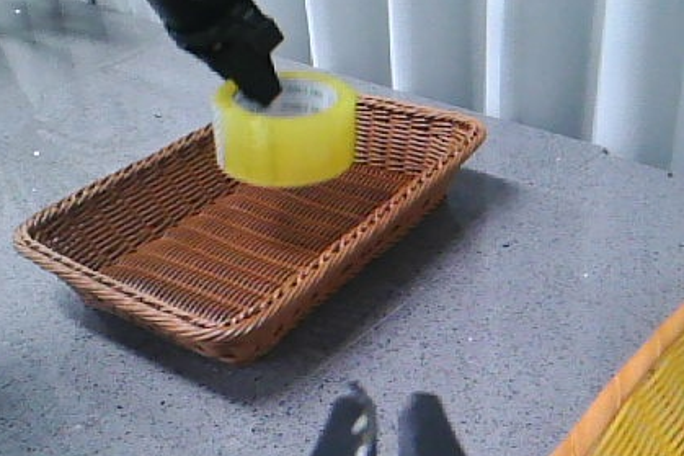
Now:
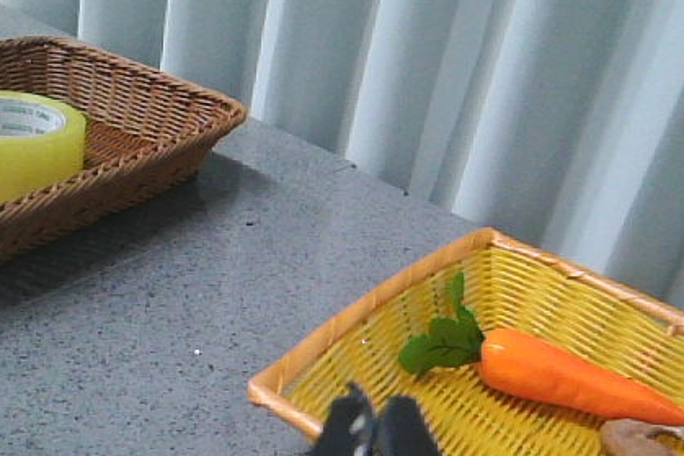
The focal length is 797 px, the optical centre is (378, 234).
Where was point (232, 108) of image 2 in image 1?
[471, 128]
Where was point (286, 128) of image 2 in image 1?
[526, 121]
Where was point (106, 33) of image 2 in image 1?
[338, 56]
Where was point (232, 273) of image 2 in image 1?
[498, 308]
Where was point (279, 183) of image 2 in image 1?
[529, 190]
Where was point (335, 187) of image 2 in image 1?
[589, 182]
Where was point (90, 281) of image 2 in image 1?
[367, 339]
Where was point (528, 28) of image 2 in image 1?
out of view
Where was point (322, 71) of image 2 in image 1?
[555, 54]
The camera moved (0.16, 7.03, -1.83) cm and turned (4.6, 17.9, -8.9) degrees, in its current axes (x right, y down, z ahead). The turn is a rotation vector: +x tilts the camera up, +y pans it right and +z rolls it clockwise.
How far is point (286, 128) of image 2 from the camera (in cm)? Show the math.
In image 1: (526, 121)
Lens distortion: small
Corrected for the turn = (526, 121) rotated by (-4.6, -17.9, 8.9) degrees = (286, 191)
Parallax in y = 191 − 128 = 63 px
Pixels from centre = 191 − 234 = -43 px
Depth = (focal length × move down − pixels from centre × move ahead) / parallax = (797 × 7.03 − (-43) × (-1.83)) / 63 = (5602.91 − 78.69) / 63 = 5524.22 / 63 = 87.7 cm
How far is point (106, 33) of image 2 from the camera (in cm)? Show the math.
In image 1: (338, 56)
Lens distortion: small
Corrected for the turn = (338, 56) rotated by (-4.6, -17.9, 8.9) degrees = (105, 89)
Parallax in y = 89 − 33 = 56 px
Pixels from centre = 89 − 234 = -145 px
Depth = (focal length × move down − pixels from centre × move ahead) / parallax = (797 × 7.03 − (-145) × (-1.83)) / 56 = (5602.91 − 265.35) / 56 = 5337.56 / 56 = 95.3 cm
